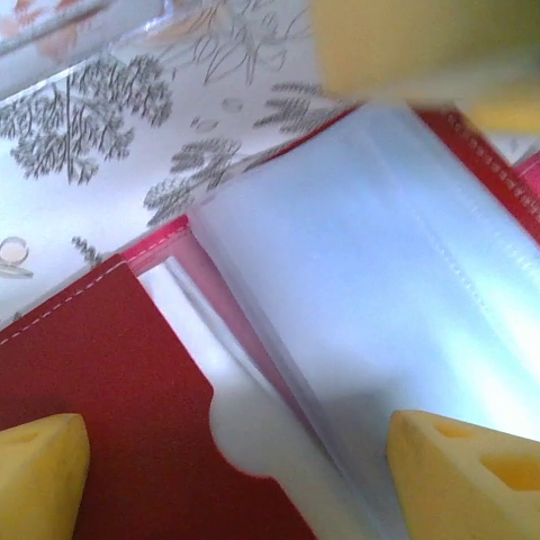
Shift needed to aim at the red card holder @ (95,353), excluding any forward motion? Reply in plain English. -> Approximately 34 millimeters to the left and 9 millimeters up.
Determine the axial distance between the fingertips and the red card holder @ (95,353). Reply in plain English. -> 16 millimeters forward.
